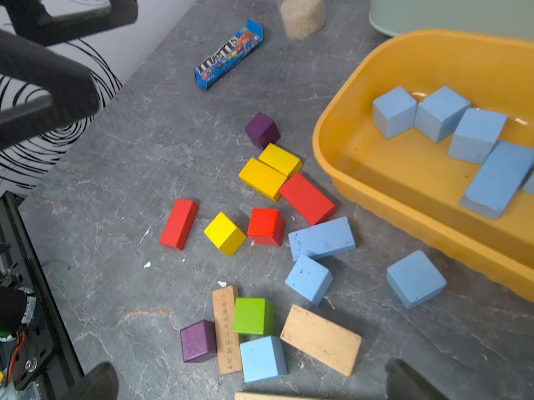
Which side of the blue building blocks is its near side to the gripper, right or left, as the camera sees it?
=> left
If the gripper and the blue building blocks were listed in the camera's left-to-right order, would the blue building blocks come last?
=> yes
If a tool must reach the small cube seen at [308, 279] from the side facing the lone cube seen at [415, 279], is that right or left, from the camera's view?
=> right
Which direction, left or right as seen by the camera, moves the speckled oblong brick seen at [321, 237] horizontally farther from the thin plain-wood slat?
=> right
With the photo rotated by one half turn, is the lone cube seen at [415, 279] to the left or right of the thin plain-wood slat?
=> left
